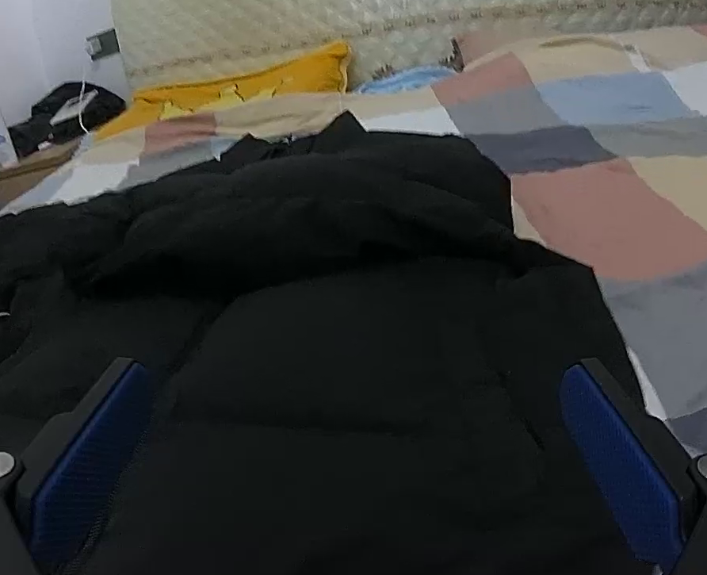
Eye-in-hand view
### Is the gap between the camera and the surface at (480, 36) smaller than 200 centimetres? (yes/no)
yes

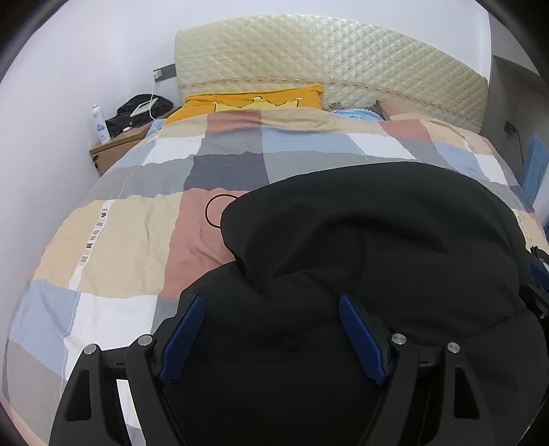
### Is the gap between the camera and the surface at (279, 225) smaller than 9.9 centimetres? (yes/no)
no

